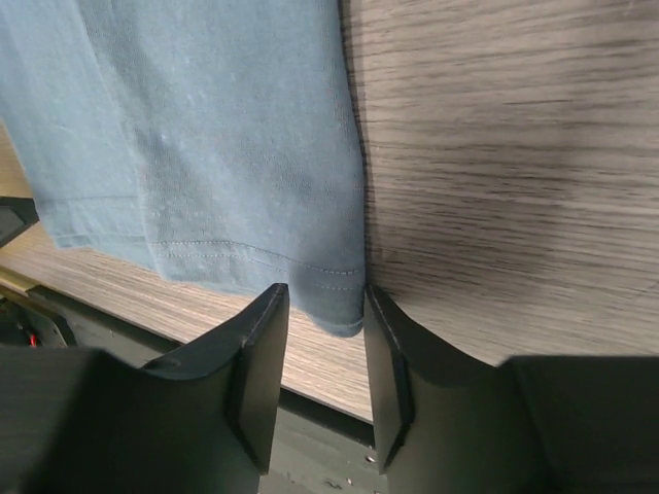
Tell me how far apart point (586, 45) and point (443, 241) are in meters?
0.061

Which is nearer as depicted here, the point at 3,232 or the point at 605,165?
the point at 605,165

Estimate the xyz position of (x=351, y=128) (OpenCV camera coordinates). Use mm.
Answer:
(6, -36, 122)

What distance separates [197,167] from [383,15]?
0.092 metres

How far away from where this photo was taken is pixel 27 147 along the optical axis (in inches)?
9.11

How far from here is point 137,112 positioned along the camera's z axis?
0.161 meters

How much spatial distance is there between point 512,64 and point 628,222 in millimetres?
47

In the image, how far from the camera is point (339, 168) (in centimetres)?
12.8

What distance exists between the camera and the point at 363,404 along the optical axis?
18.5 centimetres

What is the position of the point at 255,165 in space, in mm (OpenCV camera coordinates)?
(-27, -29, 144)

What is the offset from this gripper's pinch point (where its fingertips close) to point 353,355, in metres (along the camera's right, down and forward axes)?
(0.013, 0.029, 0.024)

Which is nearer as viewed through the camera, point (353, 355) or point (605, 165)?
point (605, 165)

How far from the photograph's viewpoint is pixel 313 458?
0.740ft

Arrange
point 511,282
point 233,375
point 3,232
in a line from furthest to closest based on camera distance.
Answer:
point 3,232 → point 511,282 → point 233,375

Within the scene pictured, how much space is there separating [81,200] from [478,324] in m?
0.219

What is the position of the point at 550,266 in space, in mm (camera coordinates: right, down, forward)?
(61, 5, 111)

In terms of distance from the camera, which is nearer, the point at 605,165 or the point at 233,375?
the point at 233,375

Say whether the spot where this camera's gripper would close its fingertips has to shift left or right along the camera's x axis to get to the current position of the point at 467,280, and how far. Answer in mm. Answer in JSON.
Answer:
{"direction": "right", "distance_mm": 46}

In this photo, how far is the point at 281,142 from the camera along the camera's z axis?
0.134m

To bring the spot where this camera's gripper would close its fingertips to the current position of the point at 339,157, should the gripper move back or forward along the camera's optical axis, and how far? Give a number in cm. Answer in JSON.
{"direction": "back", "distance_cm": 2.3}

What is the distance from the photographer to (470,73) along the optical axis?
101mm

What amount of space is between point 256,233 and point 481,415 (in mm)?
129

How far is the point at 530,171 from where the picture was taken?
10.3 centimetres

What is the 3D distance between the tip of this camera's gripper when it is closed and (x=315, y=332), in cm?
3.7

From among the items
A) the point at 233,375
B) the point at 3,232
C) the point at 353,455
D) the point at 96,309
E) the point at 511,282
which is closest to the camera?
the point at 233,375

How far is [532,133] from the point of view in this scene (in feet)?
0.325

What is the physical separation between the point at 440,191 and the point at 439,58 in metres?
0.036
